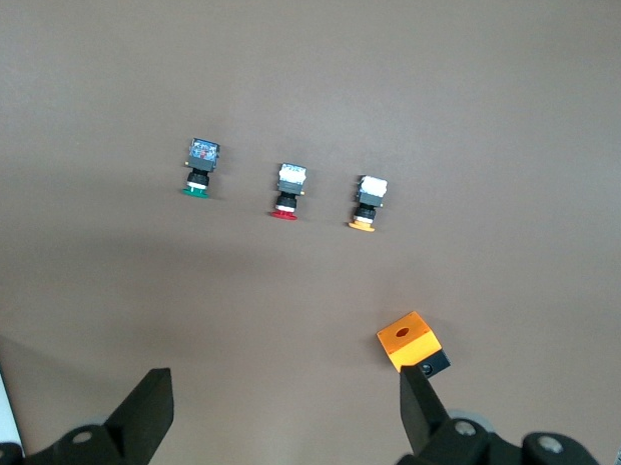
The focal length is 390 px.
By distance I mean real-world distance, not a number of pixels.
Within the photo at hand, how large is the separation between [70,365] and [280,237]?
1.251 feet

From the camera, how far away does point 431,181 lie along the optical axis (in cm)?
57.9

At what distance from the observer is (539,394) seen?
2.158 feet

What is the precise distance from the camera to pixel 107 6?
1.664 ft

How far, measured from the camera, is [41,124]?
1.734 feet

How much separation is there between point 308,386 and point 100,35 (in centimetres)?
59.6

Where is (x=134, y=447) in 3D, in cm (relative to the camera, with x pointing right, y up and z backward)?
(-5.5, -6.7, -12.0)

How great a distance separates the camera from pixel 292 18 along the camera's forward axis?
20.63 inches

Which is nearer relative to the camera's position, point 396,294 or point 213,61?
point 213,61

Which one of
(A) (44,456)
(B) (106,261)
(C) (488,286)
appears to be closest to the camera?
(A) (44,456)

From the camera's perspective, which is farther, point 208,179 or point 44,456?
point 208,179

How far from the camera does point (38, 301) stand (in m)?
0.57

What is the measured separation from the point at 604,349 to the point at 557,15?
0.54 metres

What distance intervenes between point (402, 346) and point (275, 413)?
24.5 centimetres

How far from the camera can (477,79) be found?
555 millimetres

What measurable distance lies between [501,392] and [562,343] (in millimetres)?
131

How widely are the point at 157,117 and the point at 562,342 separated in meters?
0.73

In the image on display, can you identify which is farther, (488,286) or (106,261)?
(488,286)

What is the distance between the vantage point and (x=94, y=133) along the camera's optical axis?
21.08 inches

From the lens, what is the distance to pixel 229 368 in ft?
2.01

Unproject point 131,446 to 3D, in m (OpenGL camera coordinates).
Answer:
(-0.055, -0.066, -0.118)

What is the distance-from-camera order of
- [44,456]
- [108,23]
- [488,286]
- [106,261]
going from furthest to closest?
1. [488,286]
2. [106,261]
3. [108,23]
4. [44,456]

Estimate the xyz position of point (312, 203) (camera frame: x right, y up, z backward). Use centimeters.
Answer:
(0.2, 4.3, -57.4)
